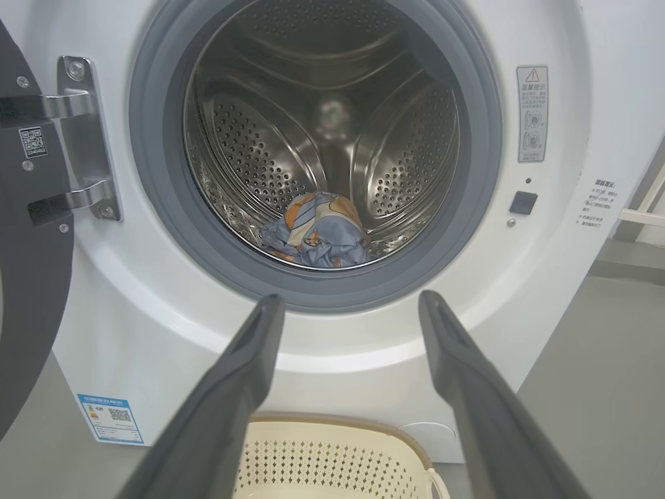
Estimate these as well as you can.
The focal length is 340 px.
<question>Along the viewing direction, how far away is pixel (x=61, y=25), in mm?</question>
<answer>243 mm</answer>
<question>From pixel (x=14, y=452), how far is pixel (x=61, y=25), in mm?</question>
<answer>574 mm</answer>
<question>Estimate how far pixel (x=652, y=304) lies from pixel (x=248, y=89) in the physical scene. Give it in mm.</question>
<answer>1351 mm</answer>
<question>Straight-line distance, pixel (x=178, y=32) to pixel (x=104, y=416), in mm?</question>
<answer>471 mm</answer>
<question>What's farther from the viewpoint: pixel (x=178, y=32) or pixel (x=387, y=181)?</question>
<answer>pixel (x=387, y=181)</answer>
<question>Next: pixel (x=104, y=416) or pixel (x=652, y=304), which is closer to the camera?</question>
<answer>pixel (x=104, y=416)</answer>
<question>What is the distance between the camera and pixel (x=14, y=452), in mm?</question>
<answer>490 mm</answer>
